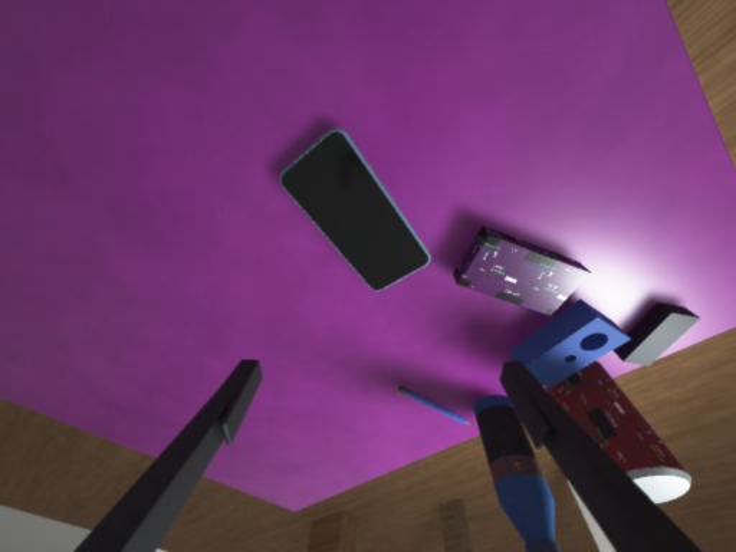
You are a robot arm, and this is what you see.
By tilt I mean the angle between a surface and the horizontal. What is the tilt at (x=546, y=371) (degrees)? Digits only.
0
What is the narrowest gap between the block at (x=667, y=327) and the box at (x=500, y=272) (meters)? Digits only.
0.10
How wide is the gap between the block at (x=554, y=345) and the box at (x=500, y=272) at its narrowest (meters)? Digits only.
0.03
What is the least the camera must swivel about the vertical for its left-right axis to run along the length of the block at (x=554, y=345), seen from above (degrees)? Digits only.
58
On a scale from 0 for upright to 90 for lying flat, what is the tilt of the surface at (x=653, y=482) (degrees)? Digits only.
89
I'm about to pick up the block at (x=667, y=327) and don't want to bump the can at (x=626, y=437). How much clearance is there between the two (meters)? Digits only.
0.02
